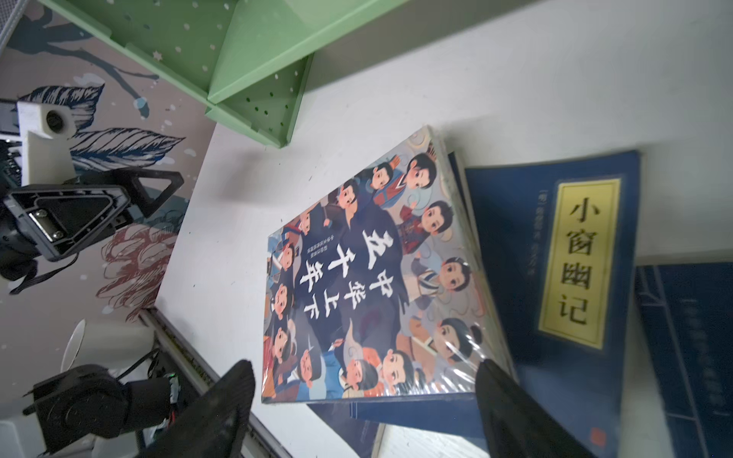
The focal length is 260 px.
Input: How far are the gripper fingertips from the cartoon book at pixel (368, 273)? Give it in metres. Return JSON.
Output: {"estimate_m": 0.112}
